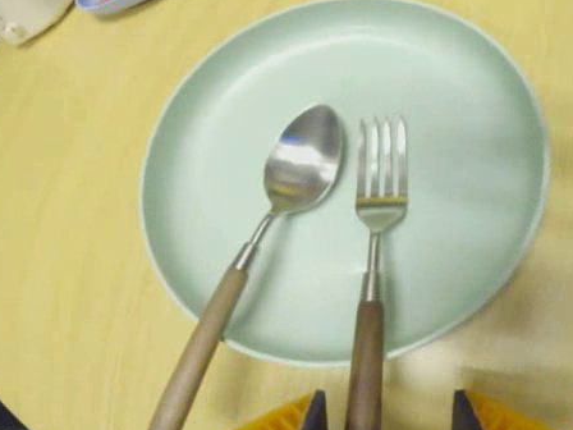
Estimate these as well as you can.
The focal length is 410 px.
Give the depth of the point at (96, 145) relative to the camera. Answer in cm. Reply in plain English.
It's about 28.4 cm away.

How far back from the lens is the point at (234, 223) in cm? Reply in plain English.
The depth is 21.1 cm.

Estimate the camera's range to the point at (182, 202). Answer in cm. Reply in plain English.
I'd estimate 22.6 cm.

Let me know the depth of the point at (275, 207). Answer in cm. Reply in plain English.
It's 19.5 cm away.

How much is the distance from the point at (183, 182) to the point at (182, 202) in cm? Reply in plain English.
About 1.4 cm, straight-line.

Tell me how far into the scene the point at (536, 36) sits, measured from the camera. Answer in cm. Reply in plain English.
About 18.5 cm from the camera.

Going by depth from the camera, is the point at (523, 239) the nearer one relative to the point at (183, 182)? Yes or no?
Yes

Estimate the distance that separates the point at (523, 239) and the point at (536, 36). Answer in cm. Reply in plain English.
Around 14.8 cm, point to point.

